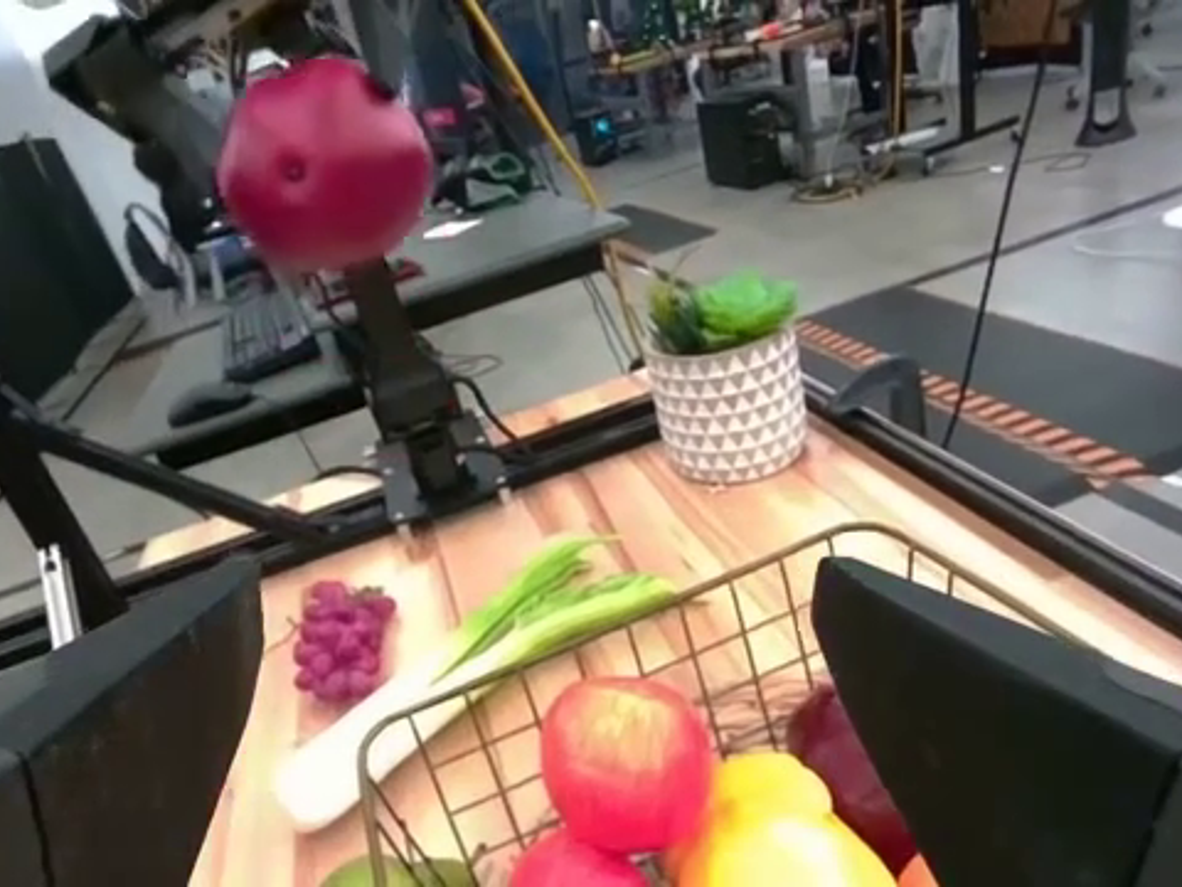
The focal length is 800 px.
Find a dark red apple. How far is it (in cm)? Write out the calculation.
Position in the image: (326, 161)
Opposite edges: (245, 91), (398, 245)
Apparent size = √((398 − 245)² + (245 − 91)²) = 217 px
Real size ≈ 8.1 cm
Depth = focal length × real size ÷ apparent size = 800 × 8.1 ÷ 217 = 29.9 cm
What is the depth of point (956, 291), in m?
2.806
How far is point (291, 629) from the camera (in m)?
0.696
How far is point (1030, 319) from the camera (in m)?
2.535
